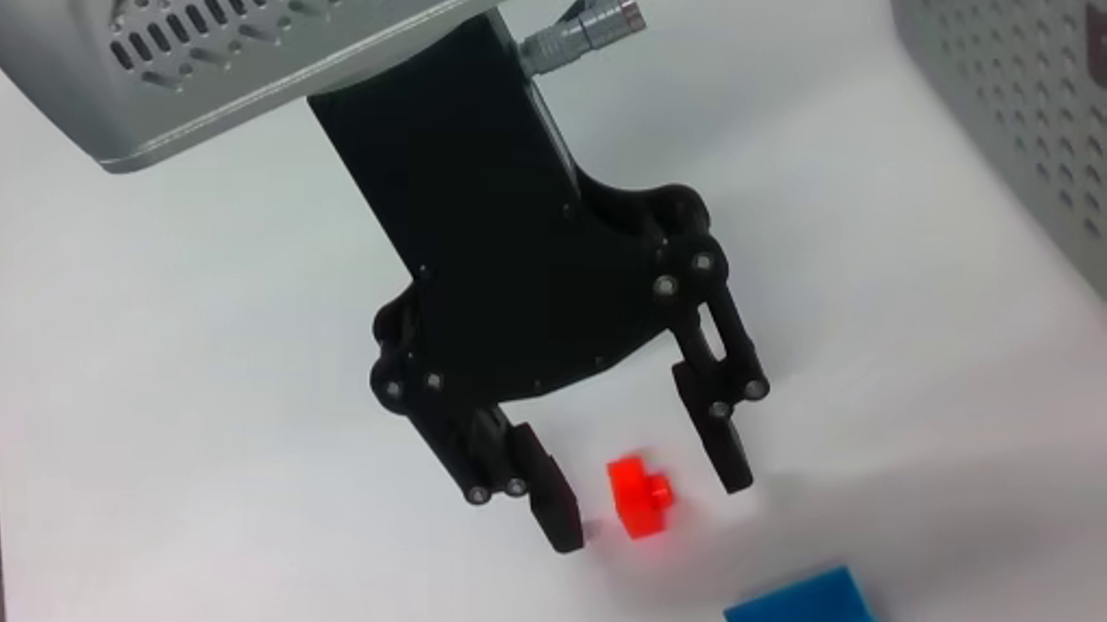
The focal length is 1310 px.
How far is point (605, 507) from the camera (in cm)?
35.8
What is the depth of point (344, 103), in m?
0.238
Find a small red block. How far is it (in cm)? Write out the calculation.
Position in the image: (647, 496)
Edges: (630, 455), (656, 533)
Size in pixels = √((656 − 630)² + (533 − 455)²) = 82 px
Actual size ≈ 2.1 cm
Depth = focal length × actual size / size in pixels = 1310 × 2.1 / 82 = 33.5 cm
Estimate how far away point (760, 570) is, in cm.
33.2
